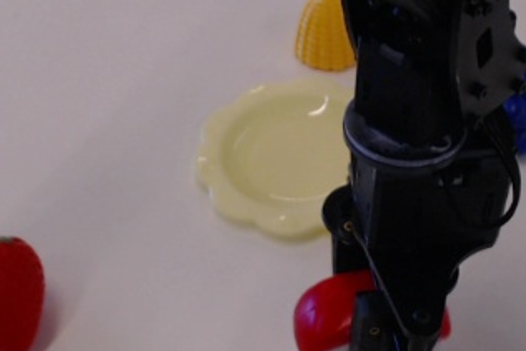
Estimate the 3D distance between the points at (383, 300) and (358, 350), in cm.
2.7
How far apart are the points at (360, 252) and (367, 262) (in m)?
0.007
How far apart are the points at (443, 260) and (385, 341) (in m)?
0.035
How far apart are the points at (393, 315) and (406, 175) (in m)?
0.055
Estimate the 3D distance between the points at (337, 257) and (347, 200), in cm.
2.7
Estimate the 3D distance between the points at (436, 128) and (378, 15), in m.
0.040
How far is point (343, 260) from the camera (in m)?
0.400
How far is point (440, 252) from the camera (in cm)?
34.7
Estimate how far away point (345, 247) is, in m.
0.394
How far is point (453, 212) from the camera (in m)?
0.339
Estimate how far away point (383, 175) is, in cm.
32.1
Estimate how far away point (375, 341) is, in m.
0.350
